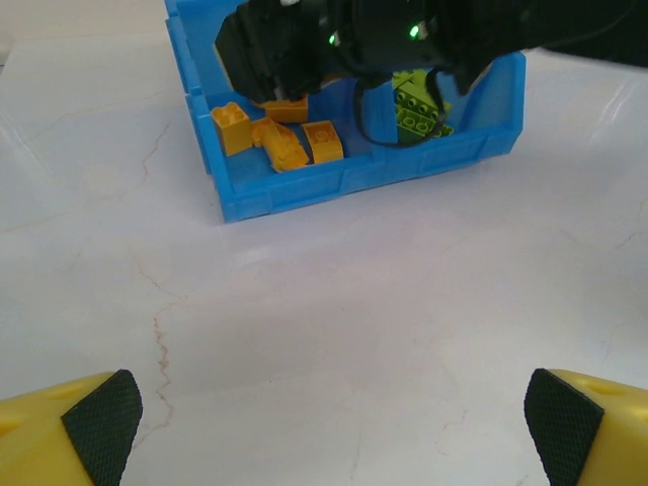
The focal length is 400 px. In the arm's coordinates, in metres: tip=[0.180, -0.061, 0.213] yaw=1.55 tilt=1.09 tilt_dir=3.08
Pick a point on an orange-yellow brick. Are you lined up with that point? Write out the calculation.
Orange-yellow brick: pixel (233, 124)
Going straight down, the gripper lands at: (312, 484)
Gap right in the picture ≈ -0.085 m
Gap up in the picture ≈ 0.312 m
Picture right, in the arm's axes = (cos(yaw), sin(yaw)) = (cos(1.55), sin(1.55)) = (0.021, 1.000)
Picture up, in the arm's axes = (-sin(yaw), cos(yaw)) = (-1.000, 0.021)
Move = gap right · picture right + gap up · picture up = -0.085 · (0.021, 1.000) + 0.312 · (-1.000, 0.021) = (-0.314, -0.078) m
Target = tip + move = (0.180, -0.061) + (-0.314, -0.078) = (-0.134, -0.139) m
Length of the move = √((-0.314)² + (-0.078)²) = 0.324 m
Lined up (within 0.02 m)? 0.324 ≥ 0.02, so no
